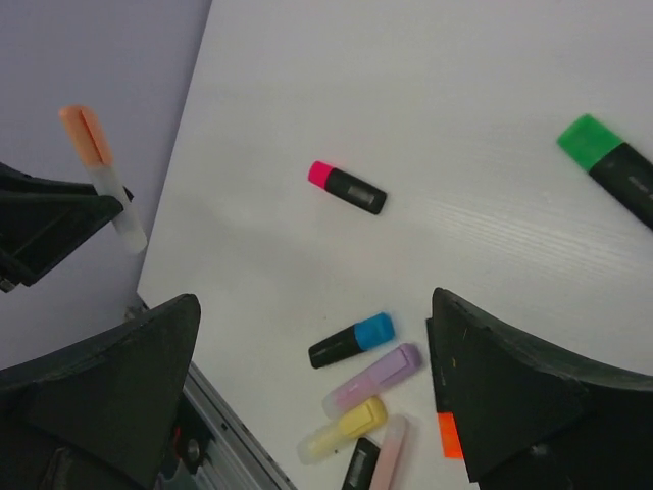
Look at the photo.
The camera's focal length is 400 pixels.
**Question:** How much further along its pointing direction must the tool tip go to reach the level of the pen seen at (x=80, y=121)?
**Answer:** Around 16.8cm forward.

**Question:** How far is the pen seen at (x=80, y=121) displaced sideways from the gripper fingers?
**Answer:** Should be 16.9cm left.

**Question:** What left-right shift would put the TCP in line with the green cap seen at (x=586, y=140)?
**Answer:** Estimate: 17.2cm right.

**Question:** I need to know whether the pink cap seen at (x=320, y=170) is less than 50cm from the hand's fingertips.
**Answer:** Yes.

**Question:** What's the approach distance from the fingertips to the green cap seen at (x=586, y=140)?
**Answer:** The green cap seen at (x=586, y=140): 13.7cm.

